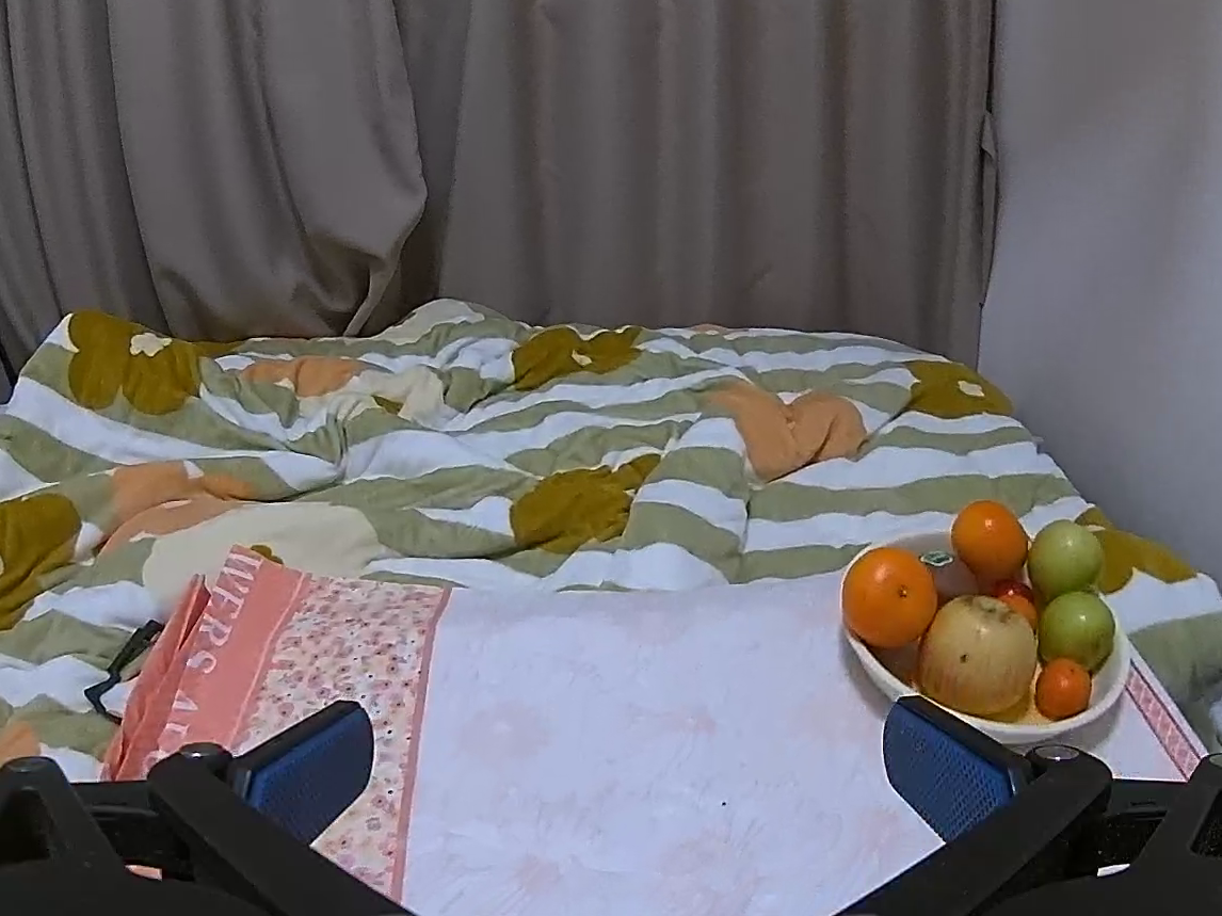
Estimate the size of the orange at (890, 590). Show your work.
Actual span ≈ 5.9 cm
Endpoints: (890, 547), (890, 648)
Apparent span = 648 − 547 = 101 px
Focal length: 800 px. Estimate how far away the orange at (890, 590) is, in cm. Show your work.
Depth = focal length × actual span / apparent span = 800 × 5.9 / 101 = 46.7 cm
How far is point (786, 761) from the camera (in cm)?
42.0
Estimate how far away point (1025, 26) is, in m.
1.101
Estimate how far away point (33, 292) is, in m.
1.283
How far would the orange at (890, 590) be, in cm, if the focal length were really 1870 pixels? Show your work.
Depth = focal length × actual span / apparent span = 1870 × 5.9 / 101 = 109.2 cm
